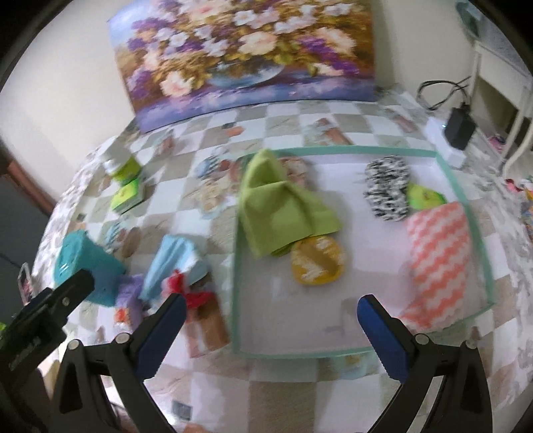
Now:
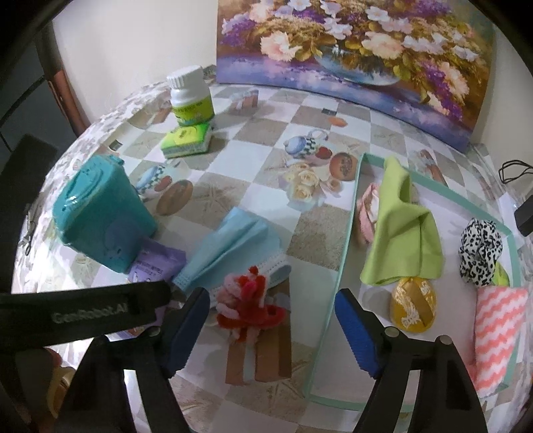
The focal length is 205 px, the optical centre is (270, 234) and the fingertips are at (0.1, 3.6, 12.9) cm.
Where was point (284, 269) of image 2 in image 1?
[199, 264]
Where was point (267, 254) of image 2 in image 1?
[186, 258]
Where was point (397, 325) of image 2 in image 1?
[300, 282]
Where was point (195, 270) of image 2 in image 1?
[148, 284]
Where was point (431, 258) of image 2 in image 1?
[322, 216]
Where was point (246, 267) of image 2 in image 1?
[172, 271]
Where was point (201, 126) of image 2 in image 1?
[134, 181]
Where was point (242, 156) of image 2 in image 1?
[166, 193]
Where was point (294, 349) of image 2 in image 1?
[226, 320]
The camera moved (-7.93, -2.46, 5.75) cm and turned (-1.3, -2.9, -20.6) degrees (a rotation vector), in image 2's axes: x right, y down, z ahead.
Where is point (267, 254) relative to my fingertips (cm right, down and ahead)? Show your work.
Match in image 1: (186, 258)
Lens distortion: too large to triangulate
Estimated depth ≈ 15.4 cm
Right of the camera = (x − centre x) × depth ÷ focal length = (267 − 270) × 15.4 ÷ 205 = -0.2 cm
Down from the camera = (y − centre y) × depth ÷ focal length = (254 − 234) × 15.4 ÷ 205 = 1.5 cm
Offset = (right, down, depth) − fingertips = (-0.2, 1.5, 15.4) − (0.1, 3.6, 12.9) = (-0.3, -2.1, 2.5) cm
Would the fingertips close on that exact spot? no
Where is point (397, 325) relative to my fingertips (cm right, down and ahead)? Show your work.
Match in image 1: (300, 282)
Lens distortion: too large to triangulate
Estimated depth ≈ 12.5 cm
Right of the camera ≈ 9.8 cm
Down from the camera ≈ 7.0 cm
Offset = (right, down, depth) − fingertips = (9.8, 7.0, 12.5) − (0.1, 3.6, 12.9) = (9.7, 3.4, -0.4) cm
Would the fingertips close on that exact spot? no
